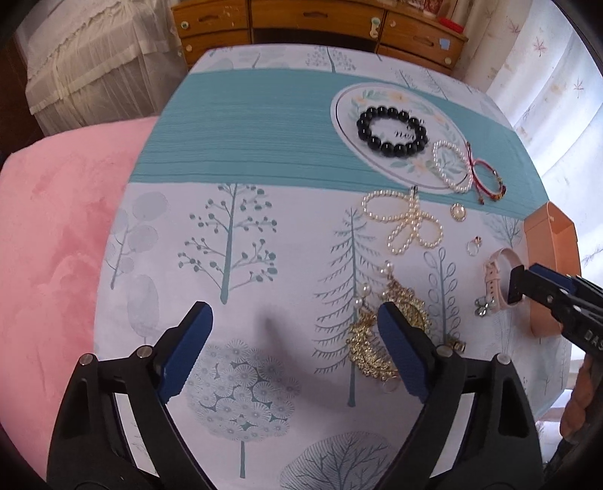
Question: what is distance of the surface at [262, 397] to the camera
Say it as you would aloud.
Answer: Fourteen centimetres

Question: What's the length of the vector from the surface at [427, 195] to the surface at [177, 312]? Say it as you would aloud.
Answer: Twenty-six centimetres

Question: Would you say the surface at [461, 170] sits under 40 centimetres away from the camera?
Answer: Yes

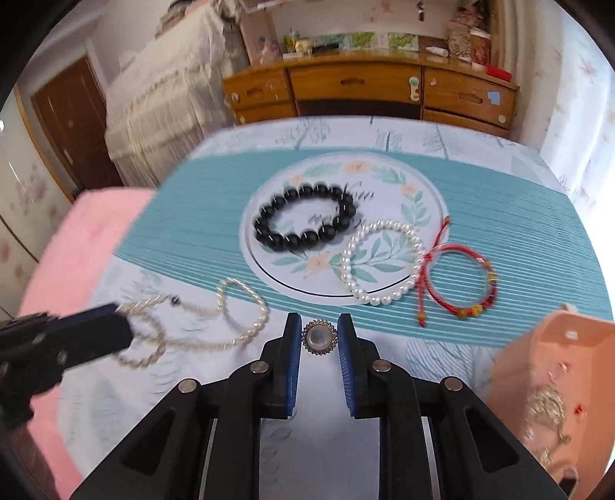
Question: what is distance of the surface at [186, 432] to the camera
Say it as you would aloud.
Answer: Four centimetres

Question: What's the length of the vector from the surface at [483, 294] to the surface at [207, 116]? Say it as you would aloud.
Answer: One hundred twenty-four centimetres

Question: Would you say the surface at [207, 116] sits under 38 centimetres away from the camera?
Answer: No

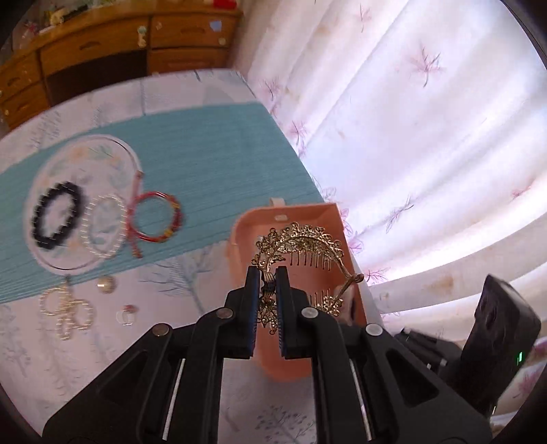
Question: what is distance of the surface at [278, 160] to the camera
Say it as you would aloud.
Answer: Thirty-two centimetres

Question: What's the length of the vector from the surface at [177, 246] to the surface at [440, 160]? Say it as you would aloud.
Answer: Forty centimetres

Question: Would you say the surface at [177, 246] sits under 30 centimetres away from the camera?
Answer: Yes

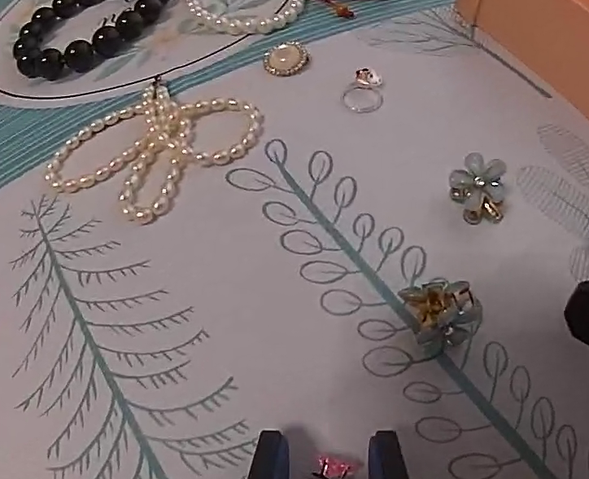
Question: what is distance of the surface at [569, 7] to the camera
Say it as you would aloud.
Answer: Eighteen centimetres

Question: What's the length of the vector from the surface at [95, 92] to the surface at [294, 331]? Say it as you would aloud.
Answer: Fifteen centimetres

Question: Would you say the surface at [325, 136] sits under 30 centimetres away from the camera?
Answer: Yes

